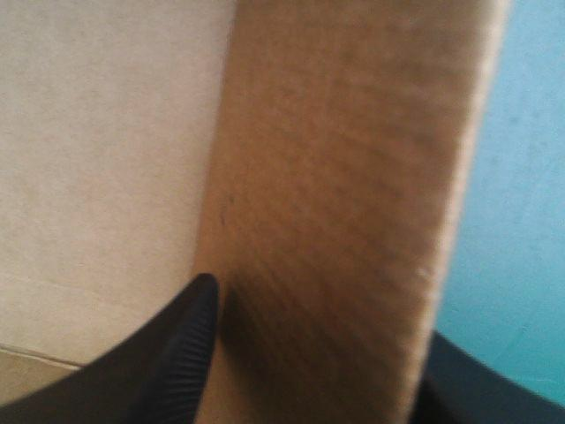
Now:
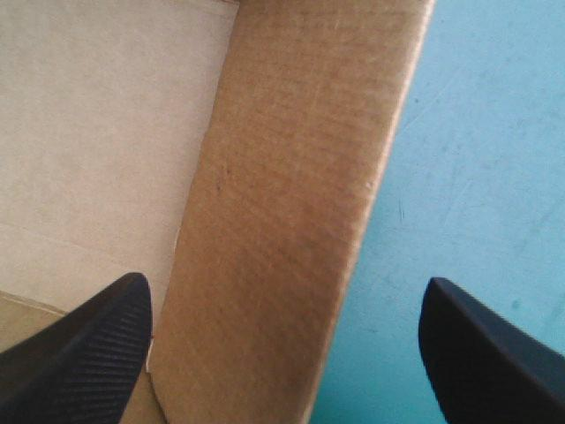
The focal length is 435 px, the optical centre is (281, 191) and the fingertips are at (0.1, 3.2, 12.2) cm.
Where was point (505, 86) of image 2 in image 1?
out of view
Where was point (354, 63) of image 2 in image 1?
[379, 32]
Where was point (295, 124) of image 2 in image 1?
[300, 142]
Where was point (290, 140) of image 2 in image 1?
[295, 166]
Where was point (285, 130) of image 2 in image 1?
[289, 149]
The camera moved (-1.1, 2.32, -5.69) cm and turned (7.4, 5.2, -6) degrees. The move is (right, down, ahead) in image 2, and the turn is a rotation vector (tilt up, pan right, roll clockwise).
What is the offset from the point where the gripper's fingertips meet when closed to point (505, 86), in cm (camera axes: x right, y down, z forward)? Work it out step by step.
In image 1: out of view, so can't triangulate
Depth by eye ≈ 21.2 cm
Right of the camera = (x - centre x) · depth / focal length = (505 - 281) · 21.2 / 435 = 10.9 cm
Down from the camera = (y - centre y) · depth / focal length = (86 - 191) · 21.2 / 435 = -5.1 cm
Offset = (right, down, depth) - fingertips = (10.9, -5.1, 21.2) - (0.1, 3.2, 12.2) = (10.8, -8.3, 9.0) cm
Between the fingers? no
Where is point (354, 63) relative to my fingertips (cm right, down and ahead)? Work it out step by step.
In image 1: (379, 32)
Lens distortion: small
Corrected for the turn = (379, 32) rotated by (-7.4, -5.2, 6) degrees = (348, 104)
Disparity in y = 104 - 63 = 41 px
Pixels from centre = 104 - 191 = -87 px
Depth = (focal length · move down - pixels from centre · move ahead) / disparity = (435 · 2.32 - (-87) · (-5.69)) / 41 = (1009.2 - 495.03) / 41 = 514.17 / 41 = 12.5 cm
Right of the camera = (x - centre x) · depth / focal length = (354 - 281) · 12.5 / 435 = 2.1 cm
Down from the camera = (y - centre y) · depth / focal length = (63 - 191) · 12.5 / 435 = -3.7 cm
Offset = (right, down, depth) - fingertips = (2.1, -3.7, 12.5) - (0.1, 3.2, 12.2) = (2.0, -6.9, 0.3) cm
Between the fingers? no
